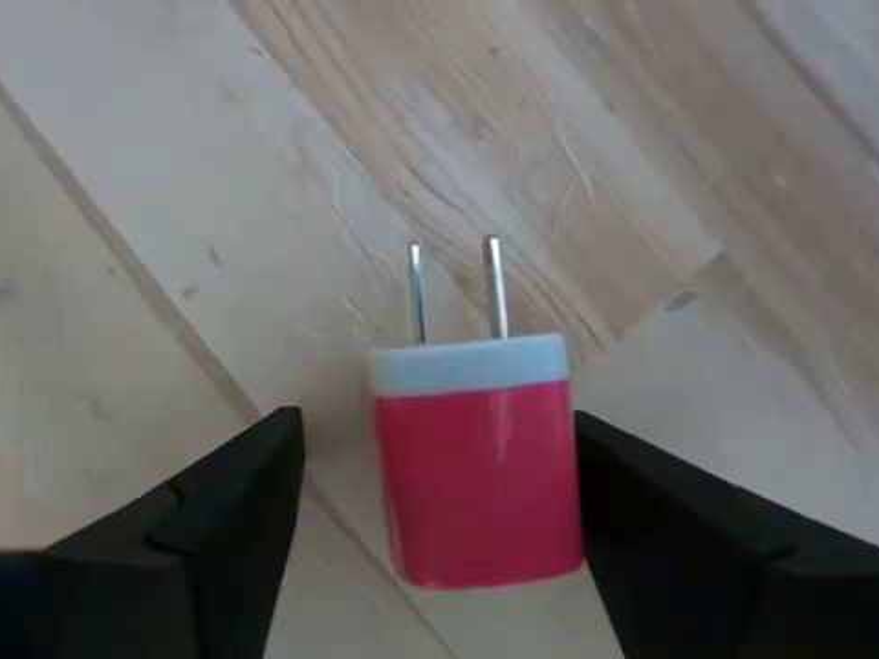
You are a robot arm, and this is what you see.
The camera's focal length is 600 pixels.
**How close are the fingertips to the red plug adapter, distance-wise?**
32 mm

